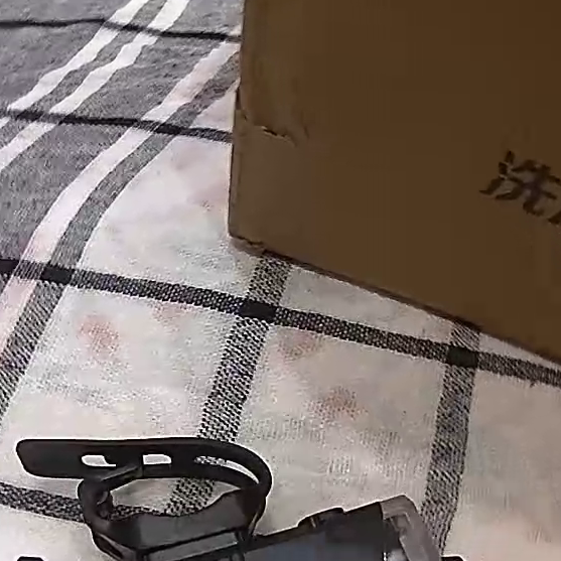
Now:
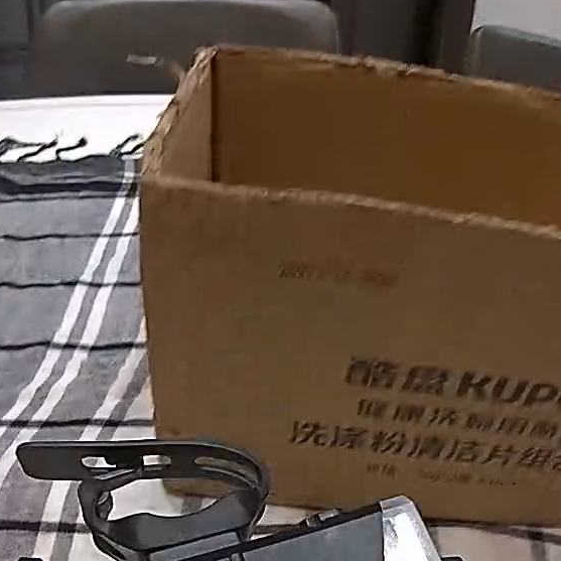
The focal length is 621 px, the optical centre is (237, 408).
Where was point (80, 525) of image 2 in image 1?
[79, 273]
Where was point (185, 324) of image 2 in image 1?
out of view
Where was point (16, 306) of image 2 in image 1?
out of view
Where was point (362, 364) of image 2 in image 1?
out of view
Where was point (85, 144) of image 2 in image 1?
out of view
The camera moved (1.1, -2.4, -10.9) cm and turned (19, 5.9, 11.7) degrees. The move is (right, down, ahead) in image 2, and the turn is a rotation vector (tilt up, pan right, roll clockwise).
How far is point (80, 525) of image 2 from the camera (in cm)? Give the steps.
Same point in image 1: (79, 273)
Lens distortion: too large to triangulate
Depth by eye ≈ 25.8 cm
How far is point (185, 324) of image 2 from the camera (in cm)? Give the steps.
Same point in image 1: out of view, so can't triangulate
Depth by eye ≈ 19.4 cm
